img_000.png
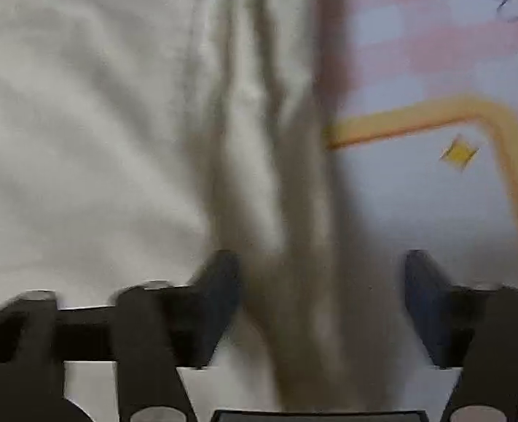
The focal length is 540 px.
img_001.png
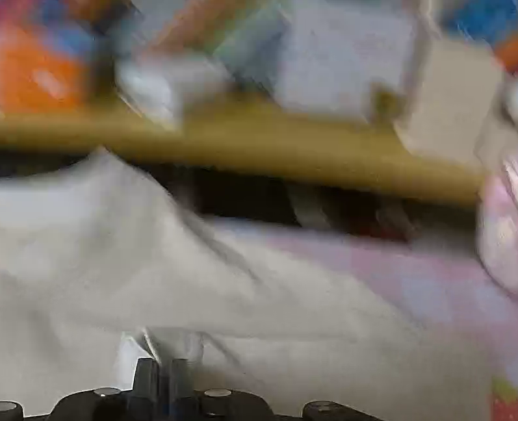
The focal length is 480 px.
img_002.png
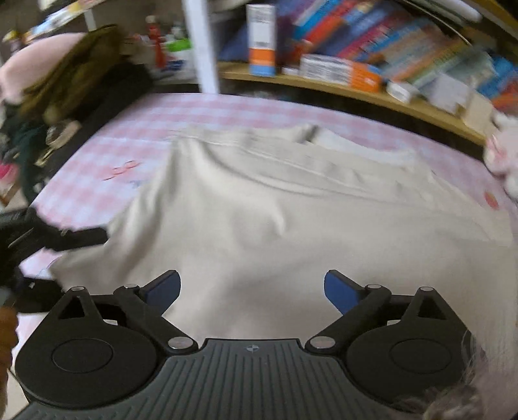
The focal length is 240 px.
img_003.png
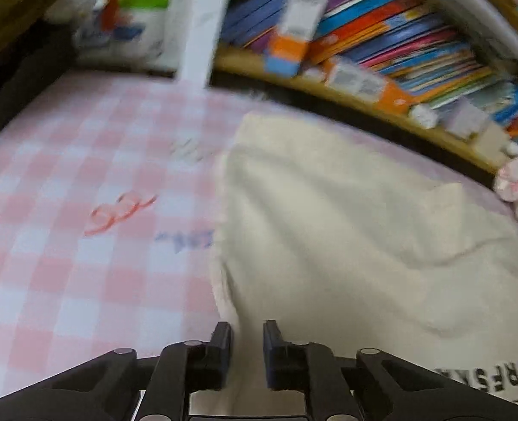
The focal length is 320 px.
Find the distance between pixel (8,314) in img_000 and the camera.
roughly 3.2 inches

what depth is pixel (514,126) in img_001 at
roughly 10.7 inches

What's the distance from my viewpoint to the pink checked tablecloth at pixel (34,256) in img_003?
roughly 6.9 inches

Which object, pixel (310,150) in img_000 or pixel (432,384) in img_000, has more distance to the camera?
pixel (310,150) in img_000

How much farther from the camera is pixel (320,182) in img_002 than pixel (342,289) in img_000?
3.3 inches

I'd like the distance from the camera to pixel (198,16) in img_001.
roughly 11.3 inches

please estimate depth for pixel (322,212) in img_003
roughly 10.7 inches

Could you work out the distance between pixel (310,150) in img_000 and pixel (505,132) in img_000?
roughly 3.2 inches

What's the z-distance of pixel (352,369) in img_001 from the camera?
roughly 8.3 inches

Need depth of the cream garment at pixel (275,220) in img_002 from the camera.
roughly 9.7 inches

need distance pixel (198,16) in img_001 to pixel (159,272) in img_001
roughly 6.5 inches

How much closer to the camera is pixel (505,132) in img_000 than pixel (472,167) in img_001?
3.6 inches

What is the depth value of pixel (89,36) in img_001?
roughly 11.1 inches

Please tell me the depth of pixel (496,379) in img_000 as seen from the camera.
roughly 2.6 inches

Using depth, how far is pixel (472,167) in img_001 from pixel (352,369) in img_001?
roughly 6.3 inches

